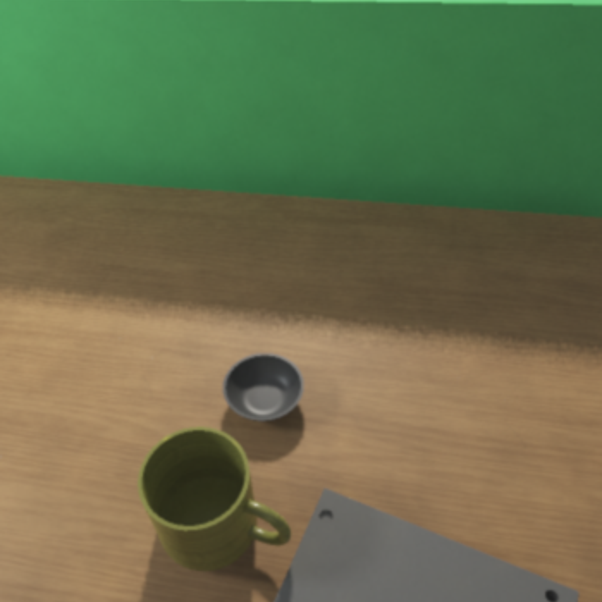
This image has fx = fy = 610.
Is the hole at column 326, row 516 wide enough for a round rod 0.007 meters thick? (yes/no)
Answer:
Yes.
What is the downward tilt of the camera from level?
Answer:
47 degrees.
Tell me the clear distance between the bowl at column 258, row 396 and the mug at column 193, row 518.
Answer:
0.052 meters.
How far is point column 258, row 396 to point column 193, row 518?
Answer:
0.137 meters.
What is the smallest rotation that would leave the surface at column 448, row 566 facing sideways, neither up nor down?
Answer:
90 degrees.
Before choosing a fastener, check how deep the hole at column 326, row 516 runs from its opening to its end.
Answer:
0.003 meters.
